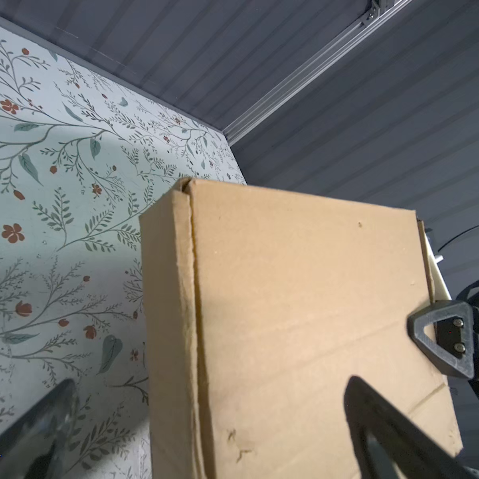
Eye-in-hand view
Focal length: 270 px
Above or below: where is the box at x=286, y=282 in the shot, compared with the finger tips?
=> The box at x=286, y=282 appears above the finger tips in the shot.
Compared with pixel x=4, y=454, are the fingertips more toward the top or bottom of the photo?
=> The fingertips are nearer the top of the photo than pixel x=4, y=454.
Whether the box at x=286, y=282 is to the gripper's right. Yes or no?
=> Yes
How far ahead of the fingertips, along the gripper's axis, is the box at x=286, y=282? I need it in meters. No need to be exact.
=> I'd say 0.06 meters.
